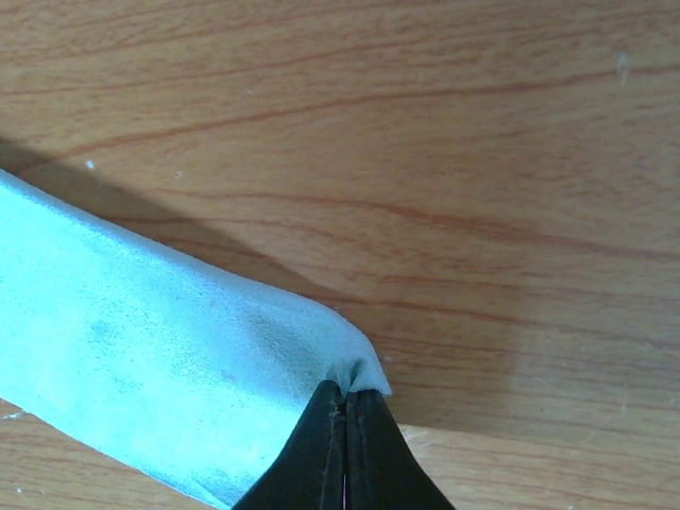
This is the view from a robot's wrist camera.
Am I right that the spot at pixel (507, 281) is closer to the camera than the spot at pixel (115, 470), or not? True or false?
True
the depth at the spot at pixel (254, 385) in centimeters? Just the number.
9.8
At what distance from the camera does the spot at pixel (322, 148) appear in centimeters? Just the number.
8.2
